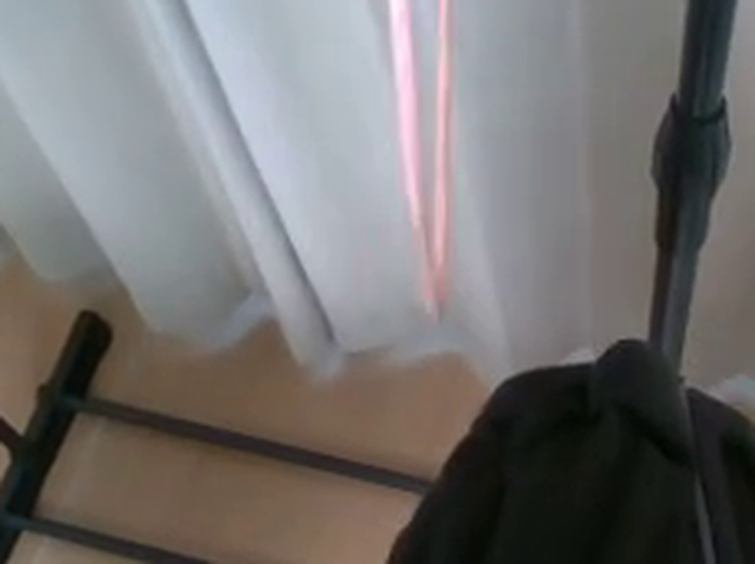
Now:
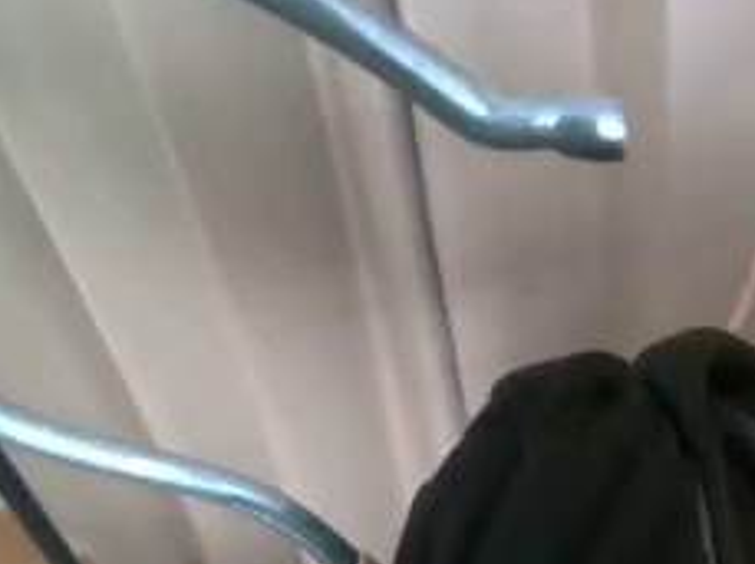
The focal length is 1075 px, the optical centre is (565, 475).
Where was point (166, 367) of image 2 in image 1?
out of view
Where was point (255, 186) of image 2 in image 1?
out of view
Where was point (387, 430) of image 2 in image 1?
[142, 69]
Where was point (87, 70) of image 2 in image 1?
out of view
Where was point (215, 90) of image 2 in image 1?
out of view
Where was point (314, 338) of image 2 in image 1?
out of view
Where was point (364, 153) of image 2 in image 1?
out of view
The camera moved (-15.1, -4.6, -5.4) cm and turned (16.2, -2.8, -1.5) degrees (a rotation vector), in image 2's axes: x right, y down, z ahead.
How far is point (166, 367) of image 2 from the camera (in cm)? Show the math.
Match in image 1: out of view, so can't triangulate
Estimated depth ≈ 111.0 cm
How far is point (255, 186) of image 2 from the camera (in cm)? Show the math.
Match in image 1: out of view, so can't triangulate
Estimated depth ≈ 87.0 cm
